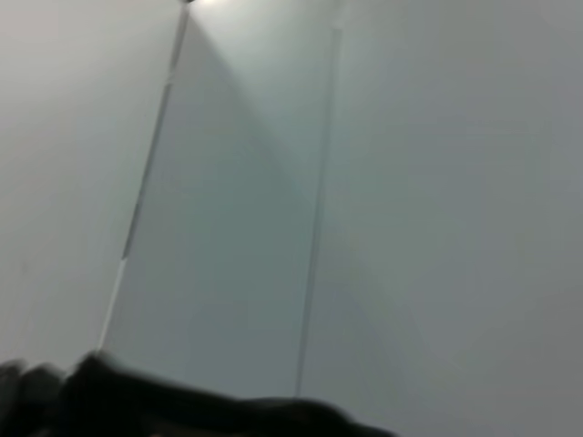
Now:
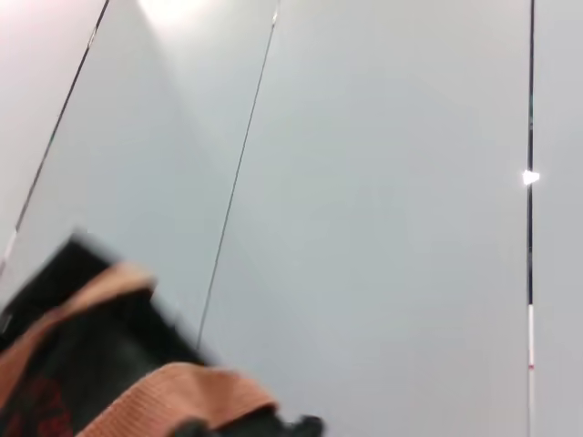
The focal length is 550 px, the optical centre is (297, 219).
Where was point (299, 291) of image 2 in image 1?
[405, 302]
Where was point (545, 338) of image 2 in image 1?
out of view
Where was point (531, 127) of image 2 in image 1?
out of view
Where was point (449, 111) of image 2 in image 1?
[554, 89]
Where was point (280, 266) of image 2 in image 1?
[382, 276]
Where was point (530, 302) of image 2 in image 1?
out of view
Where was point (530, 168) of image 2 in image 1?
out of view
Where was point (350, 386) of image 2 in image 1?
[473, 401]
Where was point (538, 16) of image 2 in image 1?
out of view
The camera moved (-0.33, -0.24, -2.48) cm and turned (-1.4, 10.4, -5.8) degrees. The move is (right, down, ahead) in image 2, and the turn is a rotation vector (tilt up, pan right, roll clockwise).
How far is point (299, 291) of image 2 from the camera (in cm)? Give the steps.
In image 1: (405, 302)
Lens distortion: small
Without the rotation = (405, 302) rotated by (1.4, -10.4, 5.8) degrees = (296, 292)
Disparity in x = 296 − 299 = -3 px, too small to triangulate
Estimated depth ≈ 66.7 cm
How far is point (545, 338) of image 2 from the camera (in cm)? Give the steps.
In image 1: out of view, so can't triangulate
Estimated depth ≈ 56.9 cm
